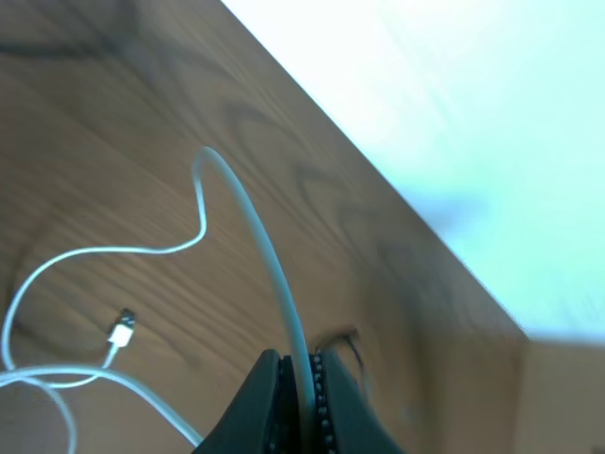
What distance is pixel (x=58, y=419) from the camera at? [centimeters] 30.6 cm
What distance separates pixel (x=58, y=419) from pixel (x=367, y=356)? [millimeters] 395 mm
